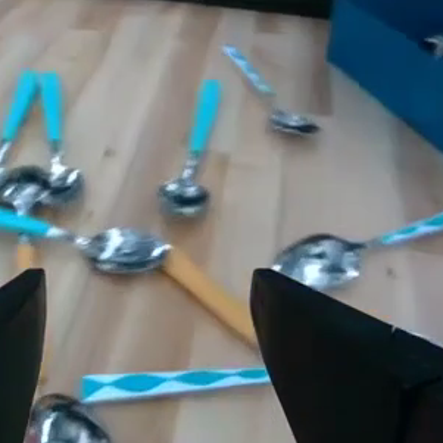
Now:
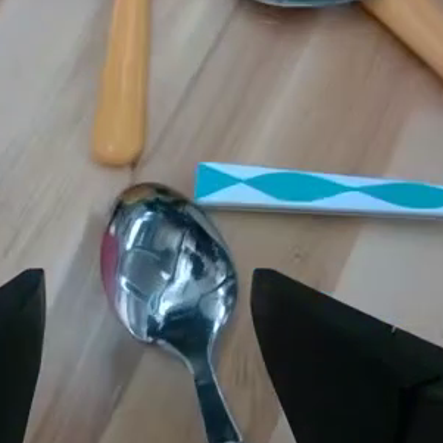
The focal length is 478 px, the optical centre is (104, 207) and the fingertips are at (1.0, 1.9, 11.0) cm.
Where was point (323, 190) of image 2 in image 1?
[153, 383]
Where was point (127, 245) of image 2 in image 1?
[42, 439]
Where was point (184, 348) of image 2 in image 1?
out of view
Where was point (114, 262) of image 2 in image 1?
out of view
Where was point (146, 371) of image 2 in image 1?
out of view
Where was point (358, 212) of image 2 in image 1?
[172, 393]
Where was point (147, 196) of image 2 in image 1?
[51, 402]
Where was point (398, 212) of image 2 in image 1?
[192, 389]
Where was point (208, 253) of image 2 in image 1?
[95, 436]
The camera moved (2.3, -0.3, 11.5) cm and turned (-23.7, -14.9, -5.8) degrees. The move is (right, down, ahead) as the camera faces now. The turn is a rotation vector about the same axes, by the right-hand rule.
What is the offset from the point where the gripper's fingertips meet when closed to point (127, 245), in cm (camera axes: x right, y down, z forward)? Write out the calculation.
In image 1: (42, 439)
Lens distortion: small
With the camera's turn undone = (42, 439) rotated by (23.7, 14.9, 5.8) degrees = (157, 224)
Shift in x = 157 - 127 = 30 px
Pixels from centre = 157 - 104 = 53 px
Depth = (focal length × move right - pixels from centre × move ahead) / shift = (478 × 2.3 - 53 × 11.5) / 30 = (1099.4 - 609.5) / 30 = 489.9 / 30 = 16.3 cm
Right of the camera = (x - centre x) × depth / focal length = (127 - 104) × 16.3 / 478 = 0.8 cm
Down from the camera = (y - centre y) × depth / focal length = (245 - 207) × 16.3 / 478 = 1.3 cm
Offset = (right, down, depth) - fingertips = (0.8, 1.3, 16.3) - (1.0, 1.9, 11.0) = (-0.2, -0.6, 5.3) cm
Between the fingers? no
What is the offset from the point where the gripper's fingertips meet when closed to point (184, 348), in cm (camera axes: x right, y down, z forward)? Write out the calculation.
In image 1: out of view, so can't triangulate
Estimated depth ≈ 14.1 cm
Right of the camera = (x - centre x) × depth / focal length = (184 - 104) × 14.1 / 478 = 2.4 cm
Down from the camera = (y - centre y) × depth / focal length = (348 - 207) × 14.1 / 478 = 4.2 cm
Offset = (right, down, depth) - fingertips = (2.4, 4.2, 14.1) - (1.0, 1.9, 11.0) = (1.4, 2.3, 3.1) cm
Between the fingers? no
